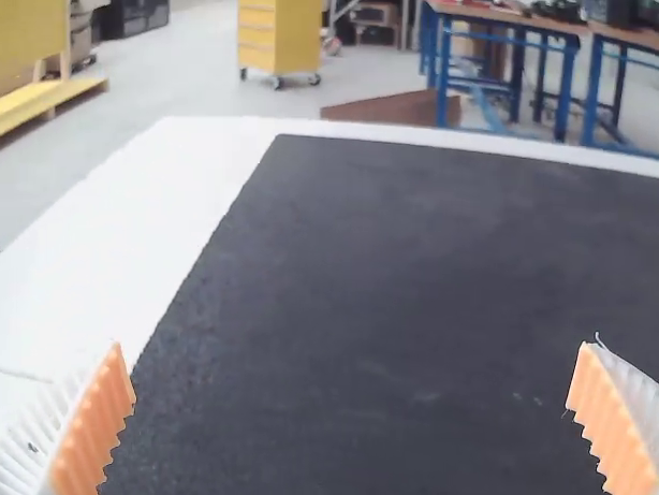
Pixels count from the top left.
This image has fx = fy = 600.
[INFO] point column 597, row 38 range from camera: 242.2 centimetres
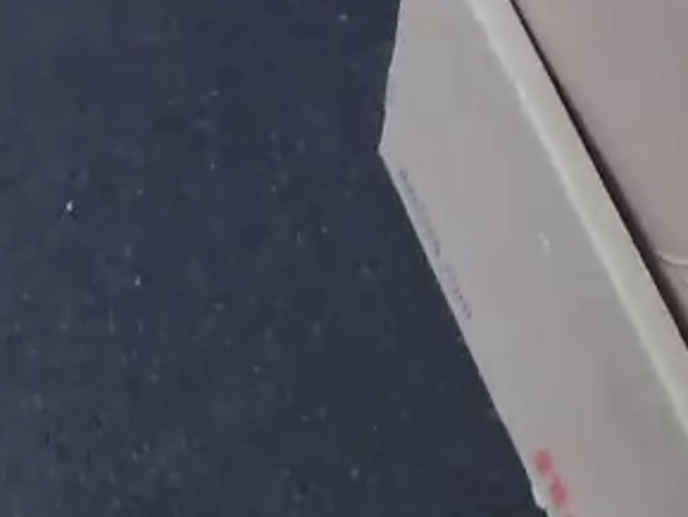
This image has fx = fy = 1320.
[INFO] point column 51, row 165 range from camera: 28.6 centimetres
